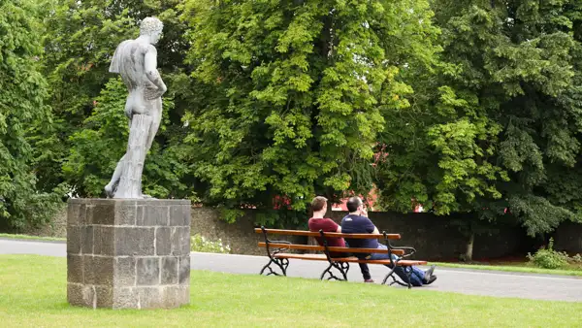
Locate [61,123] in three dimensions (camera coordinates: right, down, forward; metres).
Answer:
(-9.59, -1.68, 42.97)

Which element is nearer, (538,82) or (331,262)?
(331,262)

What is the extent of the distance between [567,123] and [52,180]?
830 inches

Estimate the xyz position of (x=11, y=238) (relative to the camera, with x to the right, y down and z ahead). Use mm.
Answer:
(-8670, 2299, 31859)

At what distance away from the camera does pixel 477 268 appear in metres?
23.6

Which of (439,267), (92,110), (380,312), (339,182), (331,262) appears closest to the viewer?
(380,312)

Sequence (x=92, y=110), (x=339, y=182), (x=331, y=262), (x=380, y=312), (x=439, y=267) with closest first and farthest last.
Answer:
(x=380, y=312), (x=331, y=262), (x=439, y=267), (x=339, y=182), (x=92, y=110)

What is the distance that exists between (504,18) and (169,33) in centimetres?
1402

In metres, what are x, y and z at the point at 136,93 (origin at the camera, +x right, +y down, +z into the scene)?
(-2.04, -0.93, 13.56)

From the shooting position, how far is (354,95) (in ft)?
117

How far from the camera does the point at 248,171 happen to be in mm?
36562

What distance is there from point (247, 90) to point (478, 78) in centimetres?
868

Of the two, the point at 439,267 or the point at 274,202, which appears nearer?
the point at 439,267

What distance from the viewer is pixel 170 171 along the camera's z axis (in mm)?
39188

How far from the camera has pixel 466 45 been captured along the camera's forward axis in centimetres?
3853

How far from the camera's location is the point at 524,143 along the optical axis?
126ft

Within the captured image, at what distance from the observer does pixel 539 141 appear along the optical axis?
40.0 metres

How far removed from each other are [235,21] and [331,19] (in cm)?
355

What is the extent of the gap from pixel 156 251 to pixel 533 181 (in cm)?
2836

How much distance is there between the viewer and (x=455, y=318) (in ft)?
39.6

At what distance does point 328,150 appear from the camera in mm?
36188

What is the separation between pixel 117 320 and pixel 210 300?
7.98 ft

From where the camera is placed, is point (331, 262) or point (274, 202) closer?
point (331, 262)
